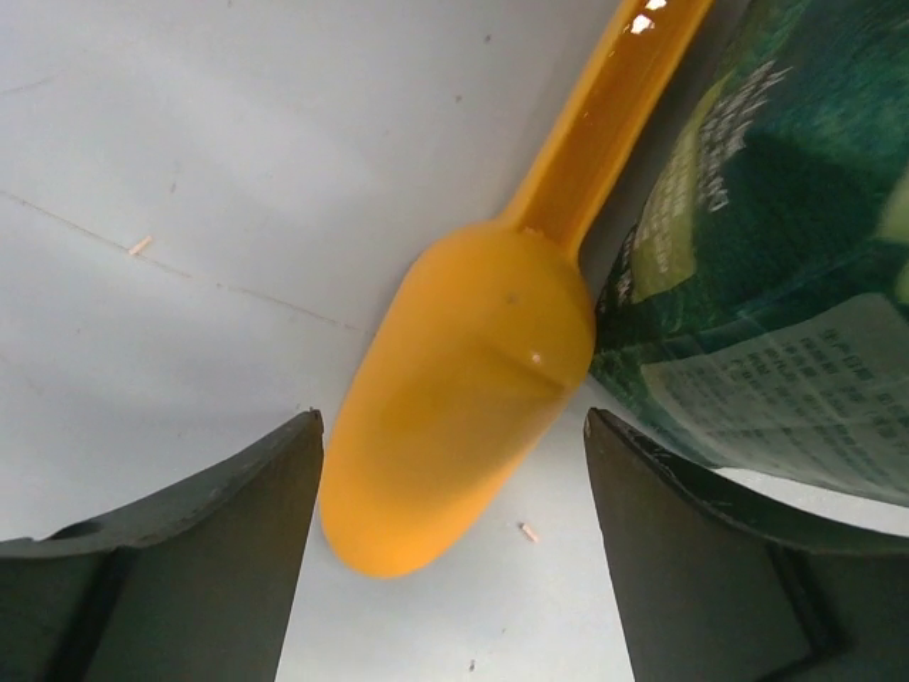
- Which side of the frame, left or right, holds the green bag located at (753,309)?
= right
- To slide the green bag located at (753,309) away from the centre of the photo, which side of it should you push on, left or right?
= left
